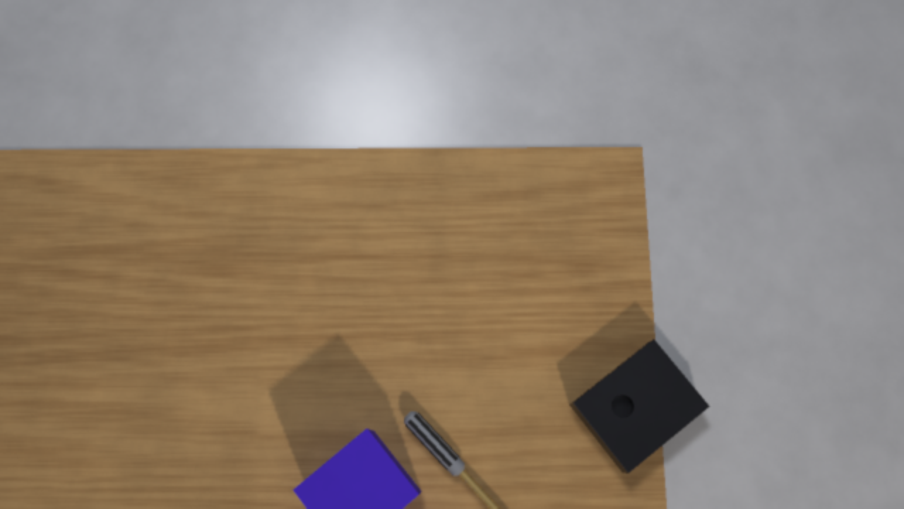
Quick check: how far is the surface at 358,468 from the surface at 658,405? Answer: About 25.5cm
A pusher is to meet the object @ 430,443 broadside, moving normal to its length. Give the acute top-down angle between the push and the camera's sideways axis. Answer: About 43 degrees
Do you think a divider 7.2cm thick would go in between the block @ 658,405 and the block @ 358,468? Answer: Yes
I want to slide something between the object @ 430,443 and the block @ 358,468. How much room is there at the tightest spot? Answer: About 2.4cm
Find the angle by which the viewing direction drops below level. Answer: About 75 degrees
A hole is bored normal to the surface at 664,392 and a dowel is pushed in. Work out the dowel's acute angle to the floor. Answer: About 90 degrees
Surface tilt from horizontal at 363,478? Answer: About 0 degrees
